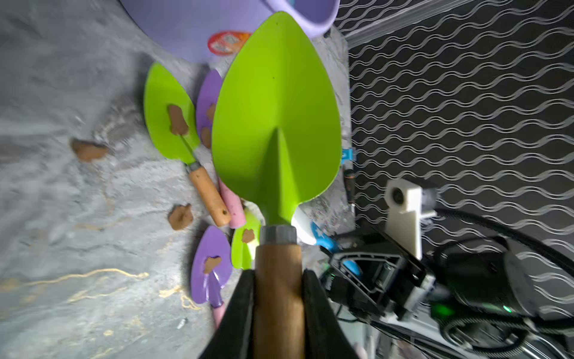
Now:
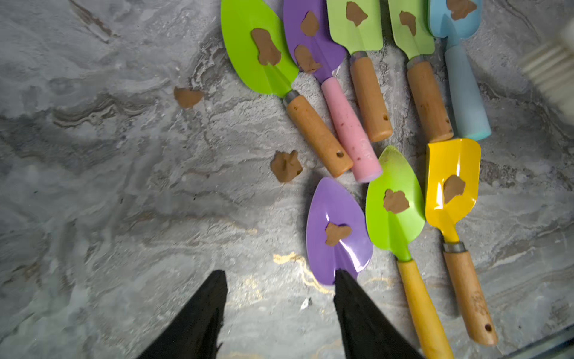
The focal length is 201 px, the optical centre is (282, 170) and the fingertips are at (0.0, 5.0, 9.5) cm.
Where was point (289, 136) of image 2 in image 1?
[186, 193]
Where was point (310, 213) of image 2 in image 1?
[197, 251]
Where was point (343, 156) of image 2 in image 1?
[226, 213]
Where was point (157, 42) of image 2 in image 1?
[53, 85]
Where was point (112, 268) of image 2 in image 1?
out of view
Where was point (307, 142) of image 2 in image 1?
[200, 198]
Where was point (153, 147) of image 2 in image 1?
[29, 202]
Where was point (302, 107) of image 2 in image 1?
[203, 176]
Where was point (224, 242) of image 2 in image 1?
[113, 291]
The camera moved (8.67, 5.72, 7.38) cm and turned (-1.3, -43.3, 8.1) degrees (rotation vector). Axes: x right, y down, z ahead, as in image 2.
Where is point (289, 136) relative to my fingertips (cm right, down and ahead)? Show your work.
In image 1: (186, 193)
Lens distortion: small
Without the rotation = (186, 193) rotated by (1.3, 43.3, -8.1) degrees = (350, 189)
Shift in x = 350 - 289 = 61 px
Pixels from centre = 350 - 282 = 68 px
Depth = (focal length × move right - pixels from centre × move ahead) / shift = (201 × 8.67 - 68 × 7.38) / 61 = (1742.67 - 501.84) / 61 = 1240.83 / 61 = 20.3 cm
Right of the camera ≈ 0.7 cm
Down from the camera ≈ -3.1 cm
Offset = (right, down, depth) - fingertips = (0.7, -3.1, 20.3) - (0.0, 5.0, 9.5) = (0.7, -8.1, 10.8) cm
Between the fingers? no
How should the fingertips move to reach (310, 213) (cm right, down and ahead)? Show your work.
In image 1: (197, 251)
Lens distortion: small
Without the rotation = (197, 251) rotated by (1.3, 43.3, -8.1) degrees = (369, 246)
Shift in x = 369 - 310 = 59 px
Pixels from centre = 369 - 282 = 87 px
Depth = (focal length × move right - pixels from centre × move ahead) / shift = (201 × 8.67 - 87 × 7.38) / 59 = (1742.67 - 642.06) / 59 = 1100.61 / 59 = 18.7 cm
Right of the camera ≈ 2.6 cm
Down from the camera ≈ 3.7 cm
Offset = (right, down, depth) - fingertips = (2.6, 3.7, 18.7) - (0.0, 5.0, 9.5) = (2.6, -1.3, 9.2) cm
Between the fingers? no
